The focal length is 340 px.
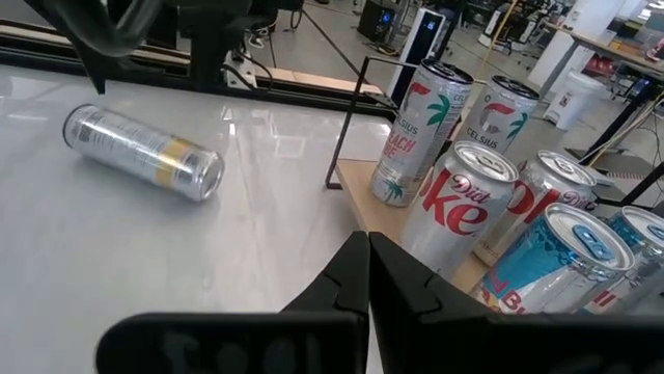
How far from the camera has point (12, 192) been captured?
0.32 metres

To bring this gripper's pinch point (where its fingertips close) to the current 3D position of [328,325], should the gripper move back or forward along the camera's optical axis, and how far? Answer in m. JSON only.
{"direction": "back", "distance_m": 0.074}

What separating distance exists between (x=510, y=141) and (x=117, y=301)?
0.41 meters

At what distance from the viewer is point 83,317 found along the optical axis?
0.824ft

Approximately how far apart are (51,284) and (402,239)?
0.967ft

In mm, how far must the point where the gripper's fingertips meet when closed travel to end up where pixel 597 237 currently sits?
170

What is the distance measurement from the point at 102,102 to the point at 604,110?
15.258 ft

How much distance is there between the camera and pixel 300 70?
2.62 metres

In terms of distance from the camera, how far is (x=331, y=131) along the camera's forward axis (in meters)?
0.60

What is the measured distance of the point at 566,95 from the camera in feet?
11.70

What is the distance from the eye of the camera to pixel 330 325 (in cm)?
3.5

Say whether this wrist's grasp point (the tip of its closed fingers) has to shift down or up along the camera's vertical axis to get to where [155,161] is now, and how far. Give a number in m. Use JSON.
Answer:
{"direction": "up", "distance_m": 0.045}

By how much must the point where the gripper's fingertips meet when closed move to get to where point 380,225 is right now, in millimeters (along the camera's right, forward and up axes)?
(35, 252, -22)

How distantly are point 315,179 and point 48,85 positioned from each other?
0.40 m

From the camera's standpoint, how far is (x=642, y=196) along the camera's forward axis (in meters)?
2.53

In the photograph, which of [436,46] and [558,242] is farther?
[436,46]

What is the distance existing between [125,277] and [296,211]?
0.19 metres

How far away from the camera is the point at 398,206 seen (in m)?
0.39

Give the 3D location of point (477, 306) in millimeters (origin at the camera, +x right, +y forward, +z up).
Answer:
(26, 62, -22)

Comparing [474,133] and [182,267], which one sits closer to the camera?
[182,267]

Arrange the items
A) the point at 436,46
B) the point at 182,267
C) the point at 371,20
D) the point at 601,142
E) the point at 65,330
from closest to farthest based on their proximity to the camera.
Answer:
the point at 65,330 → the point at 182,267 → the point at 436,46 → the point at 601,142 → the point at 371,20

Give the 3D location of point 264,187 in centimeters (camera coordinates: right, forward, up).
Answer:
(-9.4, 42.9, 0.1)

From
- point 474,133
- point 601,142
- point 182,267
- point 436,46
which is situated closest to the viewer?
point 182,267

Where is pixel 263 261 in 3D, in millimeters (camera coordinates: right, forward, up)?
(-75, 339, -74)

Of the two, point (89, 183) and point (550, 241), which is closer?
point (550, 241)

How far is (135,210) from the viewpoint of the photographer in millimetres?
341

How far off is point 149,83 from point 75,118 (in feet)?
0.76
